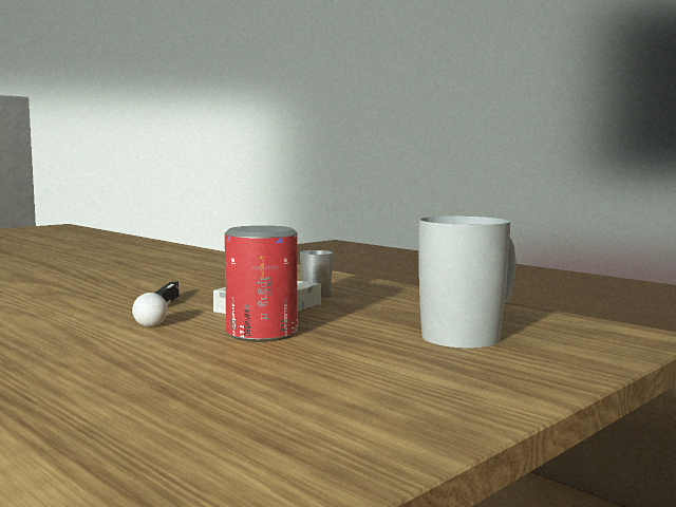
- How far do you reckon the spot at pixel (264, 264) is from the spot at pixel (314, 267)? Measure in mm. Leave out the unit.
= 222
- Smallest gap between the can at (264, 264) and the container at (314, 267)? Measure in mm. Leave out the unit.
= 147
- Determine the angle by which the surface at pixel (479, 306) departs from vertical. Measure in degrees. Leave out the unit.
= 4
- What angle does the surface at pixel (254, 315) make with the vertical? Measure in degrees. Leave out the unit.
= 0
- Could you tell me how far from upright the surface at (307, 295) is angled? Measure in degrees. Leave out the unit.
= 0
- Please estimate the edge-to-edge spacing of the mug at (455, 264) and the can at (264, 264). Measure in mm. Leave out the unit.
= 123
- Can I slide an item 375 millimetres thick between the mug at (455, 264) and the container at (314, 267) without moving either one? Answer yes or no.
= no
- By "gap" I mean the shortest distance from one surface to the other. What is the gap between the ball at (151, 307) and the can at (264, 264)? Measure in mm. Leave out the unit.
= 71
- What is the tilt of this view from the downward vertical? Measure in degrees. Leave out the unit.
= 82
